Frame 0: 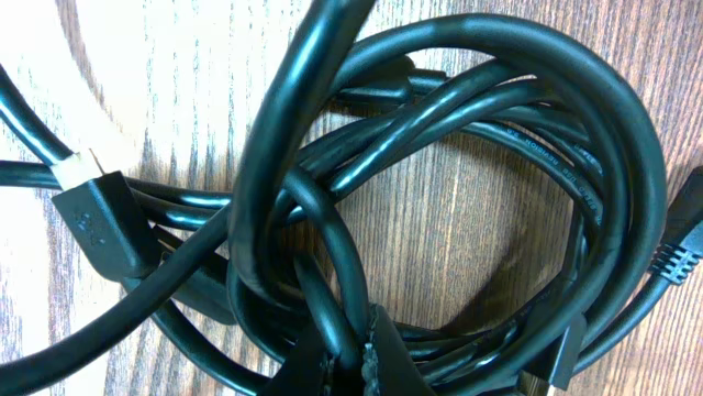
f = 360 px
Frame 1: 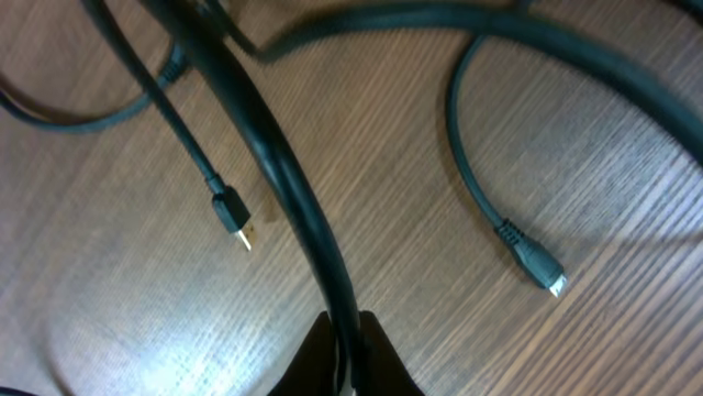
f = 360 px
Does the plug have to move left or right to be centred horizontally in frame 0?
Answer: right
